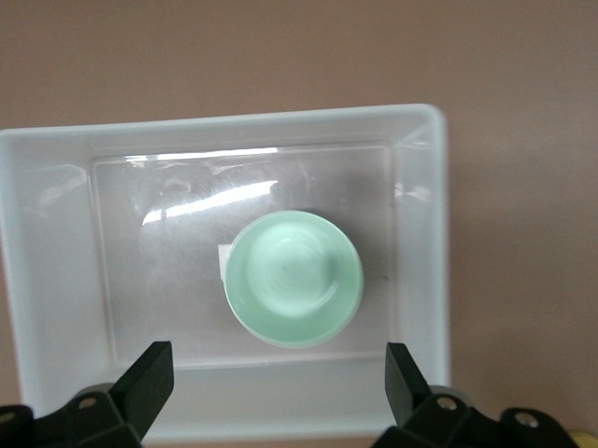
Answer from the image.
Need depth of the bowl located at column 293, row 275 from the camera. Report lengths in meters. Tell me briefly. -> Its depth is about 0.356 meters.
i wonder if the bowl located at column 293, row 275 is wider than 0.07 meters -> yes
